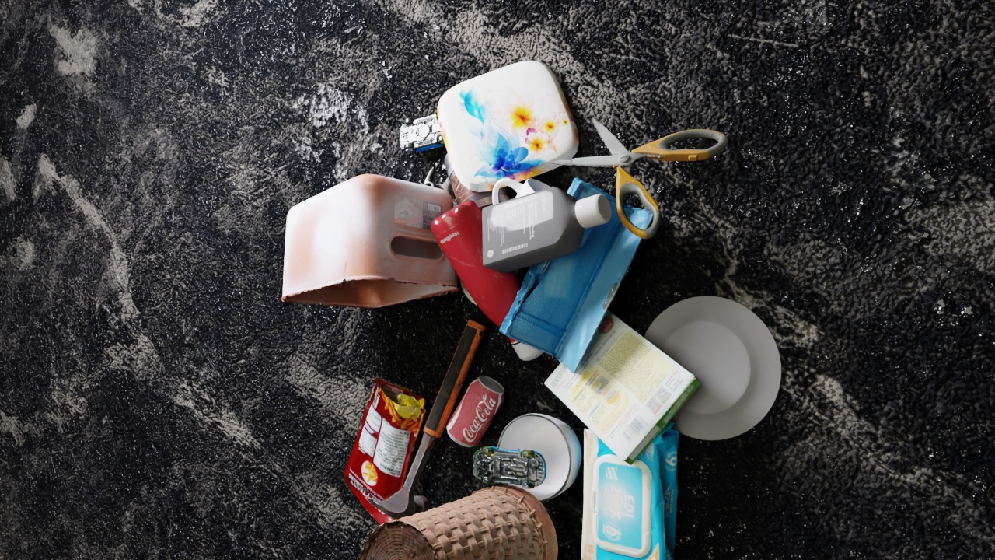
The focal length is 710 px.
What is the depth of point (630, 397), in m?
0.888
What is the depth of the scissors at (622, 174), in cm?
90.2
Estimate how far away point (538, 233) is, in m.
0.881
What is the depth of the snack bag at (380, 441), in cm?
113.3
